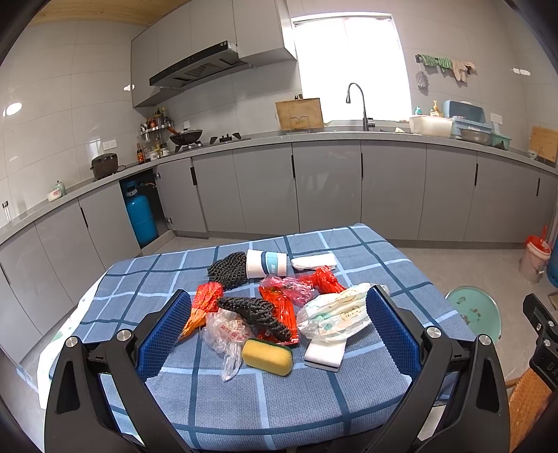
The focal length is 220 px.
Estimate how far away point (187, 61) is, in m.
1.267
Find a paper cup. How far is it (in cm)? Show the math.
Location: (260, 263)
Edge pixels: (246, 263), (286, 264)
Apparent size = sqrt((286 - 246)**2 + (264 - 263)**2) = 40 px
Actual size ~ 8.8 cm
Depth = focal length * actual size / apparent size = 220 * 8.8 / 40 = 48.4 cm
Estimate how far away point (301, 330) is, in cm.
30.0
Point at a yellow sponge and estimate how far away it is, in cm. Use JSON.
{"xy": [266, 356], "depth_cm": 25.7}
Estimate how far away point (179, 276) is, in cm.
53.9
